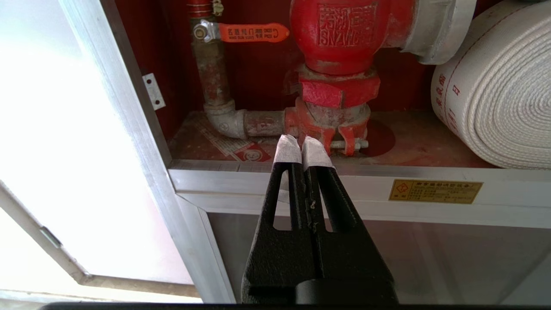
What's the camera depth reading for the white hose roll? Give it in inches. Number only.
11.0
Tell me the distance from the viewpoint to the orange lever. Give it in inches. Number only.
10.8
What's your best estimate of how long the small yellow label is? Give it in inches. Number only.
3.7
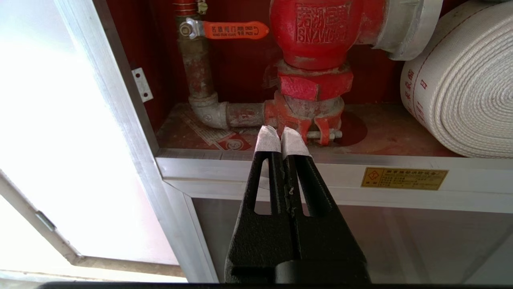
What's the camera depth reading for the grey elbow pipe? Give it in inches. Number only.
14.6
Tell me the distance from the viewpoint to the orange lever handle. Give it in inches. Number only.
10.8
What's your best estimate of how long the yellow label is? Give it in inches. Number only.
3.6
